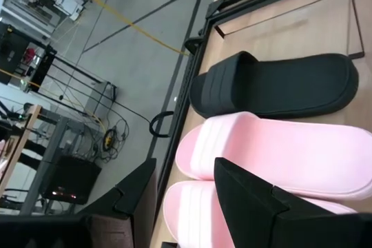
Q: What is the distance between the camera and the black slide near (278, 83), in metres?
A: Around 0.299 metres
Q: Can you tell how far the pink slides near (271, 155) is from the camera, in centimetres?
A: Around 26.3 centimetres
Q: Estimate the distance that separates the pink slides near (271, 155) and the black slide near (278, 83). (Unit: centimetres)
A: Around 10.3 centimetres
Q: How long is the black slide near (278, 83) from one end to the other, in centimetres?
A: Around 23.8 centimetres
